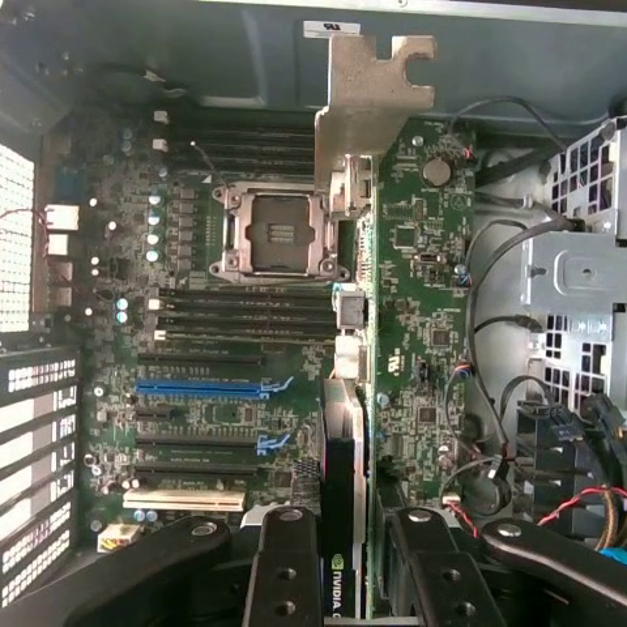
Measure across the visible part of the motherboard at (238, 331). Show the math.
Real size ≈ 28.3 cm
Edge pixels: (81, 331), (463, 331)
Apparent size = 463 − 81 = 382 px
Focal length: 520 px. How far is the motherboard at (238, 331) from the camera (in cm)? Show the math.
Depth = focal length × real size / apparent size = 520 × 28.3 / 382 = 38.5 cm
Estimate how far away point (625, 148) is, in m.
0.311
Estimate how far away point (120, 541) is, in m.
0.354
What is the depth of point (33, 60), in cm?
28.1
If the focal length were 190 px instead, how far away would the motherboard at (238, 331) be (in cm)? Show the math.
Depth = focal length × real size / apparent size = 190 × 28.3 / 382 = 14.1 cm
